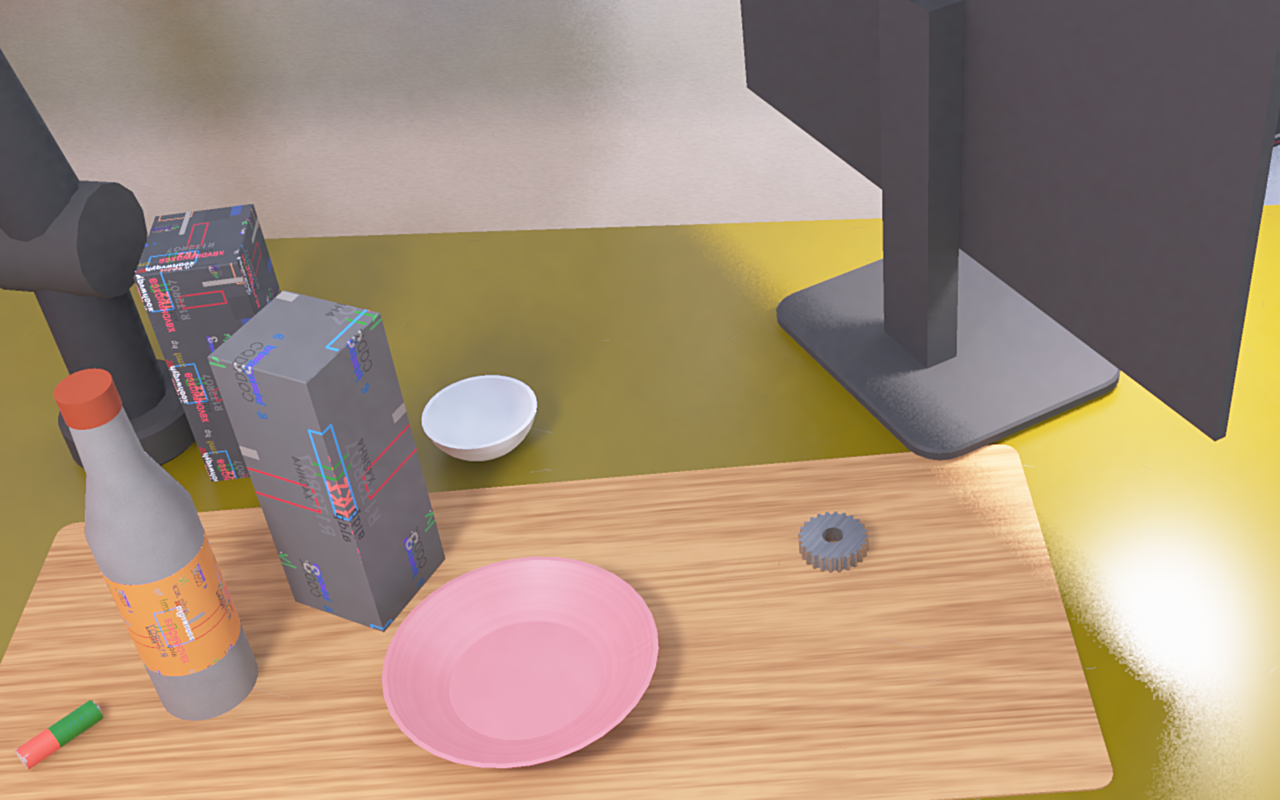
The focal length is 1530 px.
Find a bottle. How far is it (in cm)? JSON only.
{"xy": [156, 559], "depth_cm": 83.7}
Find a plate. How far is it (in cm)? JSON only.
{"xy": [520, 662], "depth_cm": 91.7}
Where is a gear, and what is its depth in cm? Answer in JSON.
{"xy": [828, 551], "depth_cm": 95.0}
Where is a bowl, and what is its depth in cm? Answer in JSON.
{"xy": [480, 417], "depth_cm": 110.7}
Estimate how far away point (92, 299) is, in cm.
104.1
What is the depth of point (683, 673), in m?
0.90
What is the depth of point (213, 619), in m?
0.88
